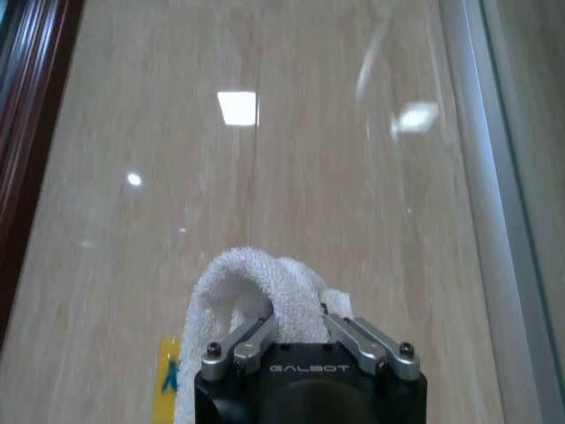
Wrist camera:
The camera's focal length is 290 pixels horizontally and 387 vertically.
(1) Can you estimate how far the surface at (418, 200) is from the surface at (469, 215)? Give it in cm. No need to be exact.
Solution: 6 cm
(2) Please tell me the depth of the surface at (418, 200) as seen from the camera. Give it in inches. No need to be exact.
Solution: 13 in
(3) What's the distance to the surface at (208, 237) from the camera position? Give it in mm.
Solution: 313 mm
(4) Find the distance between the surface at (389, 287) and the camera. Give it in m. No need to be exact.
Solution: 0.30 m
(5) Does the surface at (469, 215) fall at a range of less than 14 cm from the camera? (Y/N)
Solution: N
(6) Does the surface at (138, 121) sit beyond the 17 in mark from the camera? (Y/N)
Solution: N
